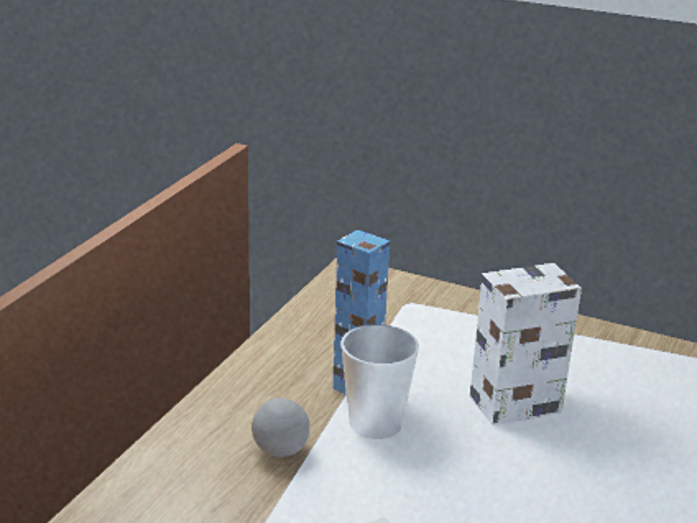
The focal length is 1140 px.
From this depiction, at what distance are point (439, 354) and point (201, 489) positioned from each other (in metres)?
0.399

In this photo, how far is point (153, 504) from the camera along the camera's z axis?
1194mm

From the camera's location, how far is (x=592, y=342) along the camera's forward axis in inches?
59.70

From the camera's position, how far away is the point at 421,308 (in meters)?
1.583

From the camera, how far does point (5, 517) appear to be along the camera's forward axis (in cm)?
136.2

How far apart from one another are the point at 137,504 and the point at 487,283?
46.0 cm

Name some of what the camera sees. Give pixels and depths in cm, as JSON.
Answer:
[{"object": "ball", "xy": [280, 428], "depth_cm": 123.7}]

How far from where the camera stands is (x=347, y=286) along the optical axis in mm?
1321

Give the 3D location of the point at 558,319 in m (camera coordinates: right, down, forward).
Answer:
(0.234, 0.066, 1.302)

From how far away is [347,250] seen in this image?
4.266 feet

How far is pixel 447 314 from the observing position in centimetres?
156.9

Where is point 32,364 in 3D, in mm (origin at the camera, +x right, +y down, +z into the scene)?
(-380, 123, 1345)

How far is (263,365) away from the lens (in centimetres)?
144.2
